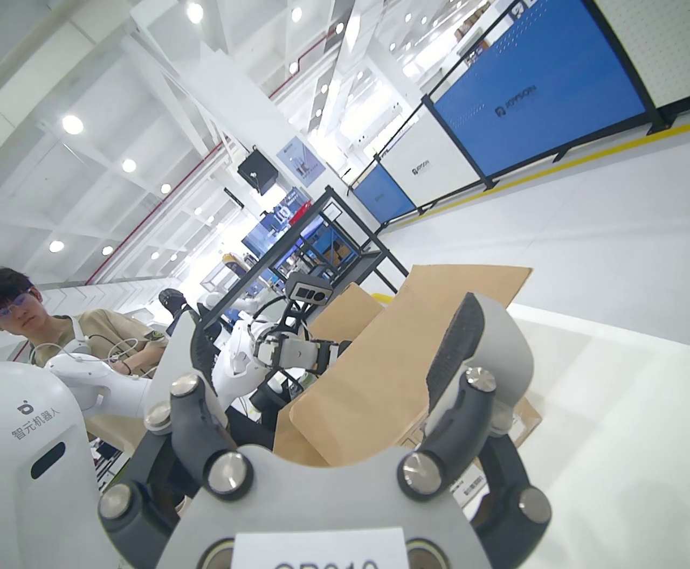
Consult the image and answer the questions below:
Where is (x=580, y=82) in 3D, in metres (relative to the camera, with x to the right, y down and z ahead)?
(1.620, -1.385, 1.587)

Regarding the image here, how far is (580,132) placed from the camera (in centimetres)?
183.7

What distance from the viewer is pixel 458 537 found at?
47 mm

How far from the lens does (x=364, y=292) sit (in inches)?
25.39

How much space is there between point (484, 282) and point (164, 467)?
0.403 metres

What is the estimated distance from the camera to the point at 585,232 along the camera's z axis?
4.471 ft

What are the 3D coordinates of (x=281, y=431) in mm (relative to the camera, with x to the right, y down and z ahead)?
(-115, 276, 486)

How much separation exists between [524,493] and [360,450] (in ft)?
1.083

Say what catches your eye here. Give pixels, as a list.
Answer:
- box [388,345]

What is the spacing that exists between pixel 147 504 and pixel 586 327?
1.775 feet

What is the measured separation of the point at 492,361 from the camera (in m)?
0.076

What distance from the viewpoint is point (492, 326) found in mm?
80

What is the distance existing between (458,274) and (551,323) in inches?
7.32

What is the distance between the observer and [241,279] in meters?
0.948

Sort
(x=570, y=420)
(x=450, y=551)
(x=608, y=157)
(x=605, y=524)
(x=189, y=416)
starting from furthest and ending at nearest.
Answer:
(x=608, y=157)
(x=570, y=420)
(x=605, y=524)
(x=189, y=416)
(x=450, y=551)

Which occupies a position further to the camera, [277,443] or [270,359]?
[277,443]

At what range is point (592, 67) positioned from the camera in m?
1.476

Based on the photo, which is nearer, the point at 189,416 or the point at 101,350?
the point at 189,416
